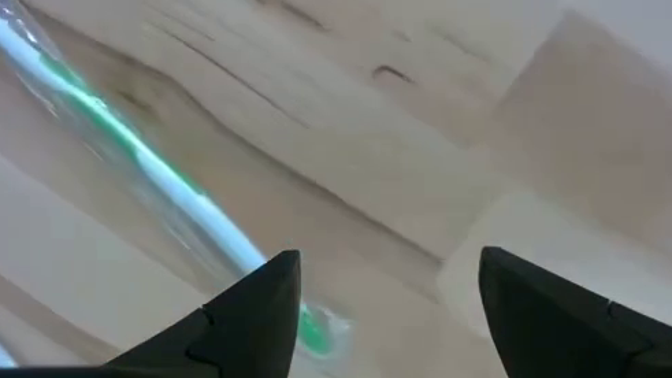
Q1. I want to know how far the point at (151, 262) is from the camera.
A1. About 156 millimetres.

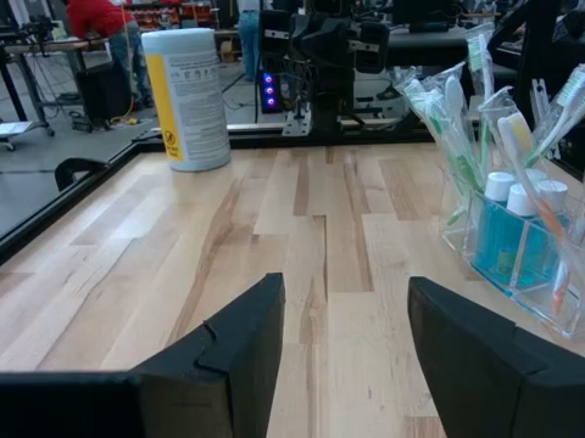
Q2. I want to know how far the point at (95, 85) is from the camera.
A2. About 3334 millimetres.

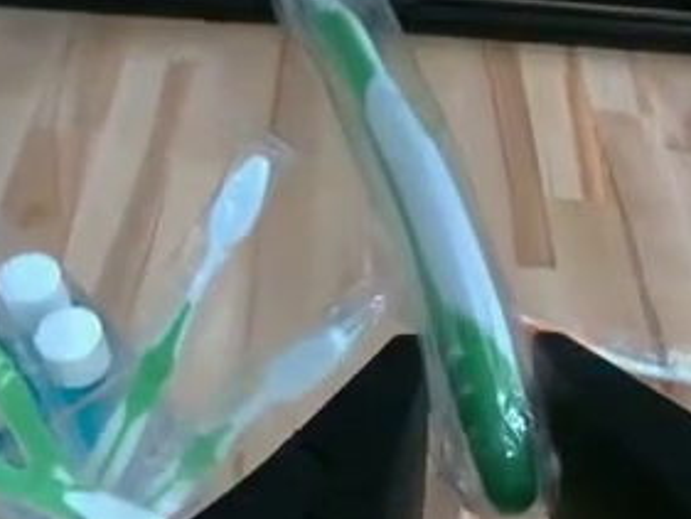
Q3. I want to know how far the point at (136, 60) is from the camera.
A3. About 529 millimetres.

